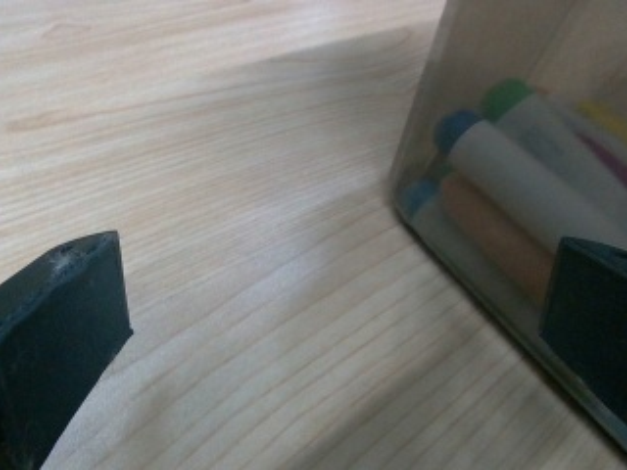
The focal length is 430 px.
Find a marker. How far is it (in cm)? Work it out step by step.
Position in the image: (555, 214)
Opposite edges: (544, 247), (579, 195)
Apparent size = sqrt((579 - 544)^2 + (247 - 195)^2) = 63 px
Real size ≈ 1.4 cm
Depth = focal length * real size / apparent size = 430 * 1.4 / 63 = 9.6 cm
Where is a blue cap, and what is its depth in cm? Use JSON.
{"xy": [457, 122], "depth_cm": 12.3}
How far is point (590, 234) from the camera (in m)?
0.09
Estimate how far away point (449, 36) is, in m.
0.12
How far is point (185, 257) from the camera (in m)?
0.14
